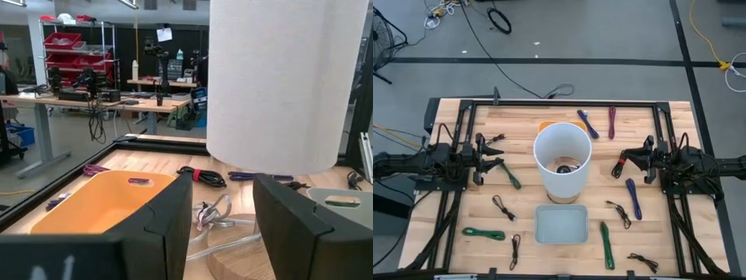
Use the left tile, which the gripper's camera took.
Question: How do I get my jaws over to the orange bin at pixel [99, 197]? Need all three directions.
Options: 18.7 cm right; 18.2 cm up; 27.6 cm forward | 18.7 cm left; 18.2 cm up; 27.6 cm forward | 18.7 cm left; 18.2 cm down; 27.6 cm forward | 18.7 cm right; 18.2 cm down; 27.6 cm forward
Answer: 18.7 cm left; 18.2 cm down; 27.6 cm forward

